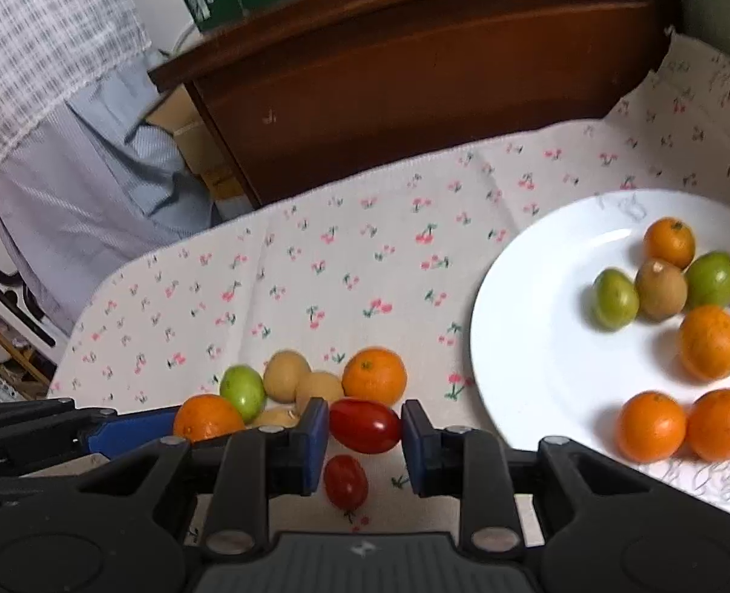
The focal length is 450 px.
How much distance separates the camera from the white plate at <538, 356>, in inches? 8.1 inches or so.
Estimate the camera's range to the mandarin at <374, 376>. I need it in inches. Close to 8.5 inches.
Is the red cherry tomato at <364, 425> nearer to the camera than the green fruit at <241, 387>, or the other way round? The red cherry tomato is nearer.
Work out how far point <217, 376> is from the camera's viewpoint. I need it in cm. Estimated at 28.1 centimeters.
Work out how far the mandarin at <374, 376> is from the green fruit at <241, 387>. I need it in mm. 77 millimeters or so.
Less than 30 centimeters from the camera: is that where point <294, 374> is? yes
